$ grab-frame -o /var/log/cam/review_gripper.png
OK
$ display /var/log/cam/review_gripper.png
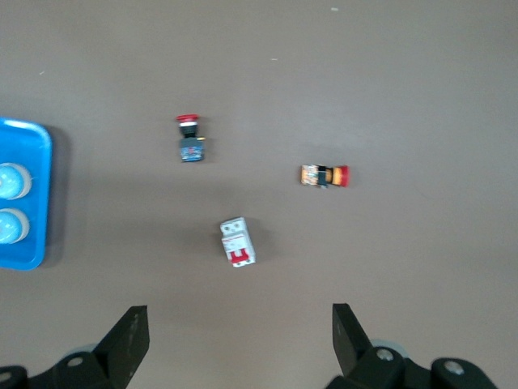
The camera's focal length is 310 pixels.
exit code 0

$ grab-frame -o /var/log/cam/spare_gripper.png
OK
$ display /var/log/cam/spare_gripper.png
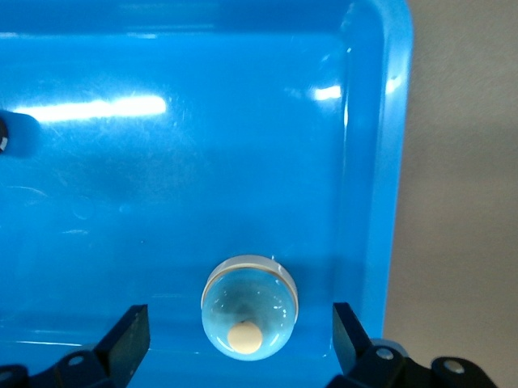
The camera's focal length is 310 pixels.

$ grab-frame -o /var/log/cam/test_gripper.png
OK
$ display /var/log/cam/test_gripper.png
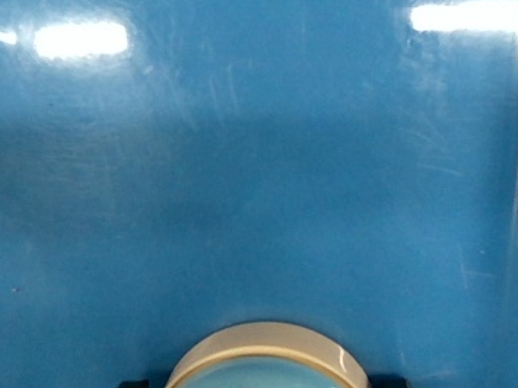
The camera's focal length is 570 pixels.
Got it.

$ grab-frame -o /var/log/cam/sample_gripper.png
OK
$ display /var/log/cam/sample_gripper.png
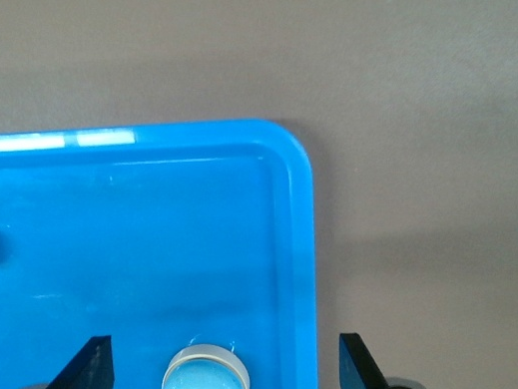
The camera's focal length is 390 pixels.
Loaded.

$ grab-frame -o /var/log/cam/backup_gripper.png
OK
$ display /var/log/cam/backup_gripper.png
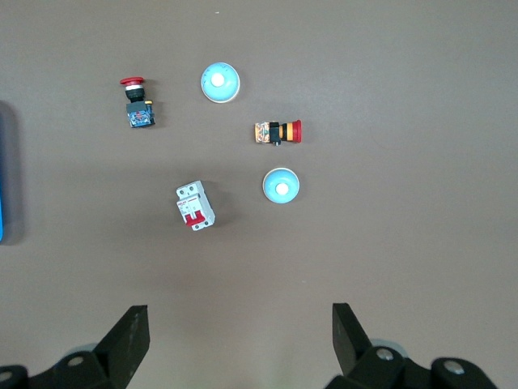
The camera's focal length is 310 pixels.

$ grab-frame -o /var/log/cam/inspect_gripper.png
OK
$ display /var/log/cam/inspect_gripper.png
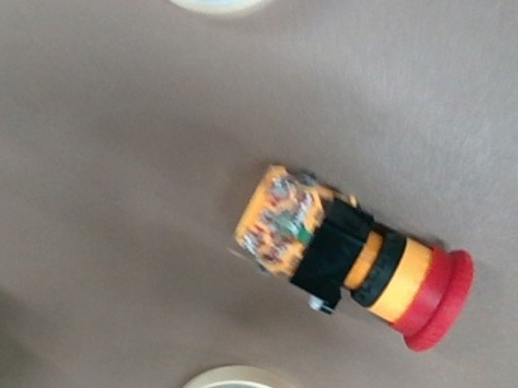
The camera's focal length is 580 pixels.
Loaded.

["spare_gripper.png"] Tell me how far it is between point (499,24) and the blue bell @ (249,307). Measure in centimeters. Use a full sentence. The segment joining point (499,24) and the blue bell @ (249,307) has a length of 21.3 cm.
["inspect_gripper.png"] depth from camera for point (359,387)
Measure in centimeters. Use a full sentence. The range from the camera to point (359,387) is 23.0 cm.
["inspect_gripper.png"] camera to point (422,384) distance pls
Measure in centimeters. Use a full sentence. Point (422,384) lies at roughly 22.8 cm from the camera.
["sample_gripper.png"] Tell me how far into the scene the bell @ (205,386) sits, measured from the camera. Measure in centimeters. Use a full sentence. The bell @ (205,386) lies at roughly 25.4 cm from the camera.
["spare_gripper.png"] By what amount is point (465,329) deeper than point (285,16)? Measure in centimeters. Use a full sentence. The difference in camera distance, point (465,329) minus point (285,16), is 4.9 cm.
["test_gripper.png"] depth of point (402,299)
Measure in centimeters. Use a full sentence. Point (402,299) appears at a camera distance of 14.6 cm.
